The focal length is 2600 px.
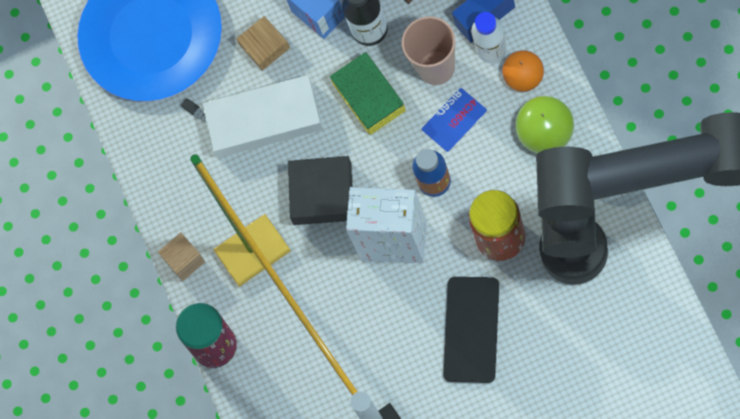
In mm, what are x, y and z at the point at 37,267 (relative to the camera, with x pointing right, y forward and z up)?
(-612, 4771, -107)

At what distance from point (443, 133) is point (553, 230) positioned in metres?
0.321

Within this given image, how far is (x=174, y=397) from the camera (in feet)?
15.303

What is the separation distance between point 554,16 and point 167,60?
575 millimetres

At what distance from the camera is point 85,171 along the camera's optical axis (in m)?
4.813

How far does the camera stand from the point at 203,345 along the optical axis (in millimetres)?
3581

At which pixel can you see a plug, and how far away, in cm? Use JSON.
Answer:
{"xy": [192, 108], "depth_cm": 380.8}

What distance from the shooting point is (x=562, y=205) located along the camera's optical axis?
130.94 inches

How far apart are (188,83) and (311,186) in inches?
10.11

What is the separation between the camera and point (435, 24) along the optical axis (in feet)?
12.154

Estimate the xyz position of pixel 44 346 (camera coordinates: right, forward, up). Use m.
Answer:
(-0.593, 4.725, -0.249)

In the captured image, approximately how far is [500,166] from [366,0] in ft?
1.007

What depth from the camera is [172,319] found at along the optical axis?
4708mm

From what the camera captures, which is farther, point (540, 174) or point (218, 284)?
point (218, 284)

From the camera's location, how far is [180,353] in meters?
4.687

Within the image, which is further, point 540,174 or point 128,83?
point 128,83

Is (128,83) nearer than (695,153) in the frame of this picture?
No

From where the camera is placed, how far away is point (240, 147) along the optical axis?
3.769 metres

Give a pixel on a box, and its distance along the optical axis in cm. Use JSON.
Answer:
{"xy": [263, 116], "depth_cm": 376.3}
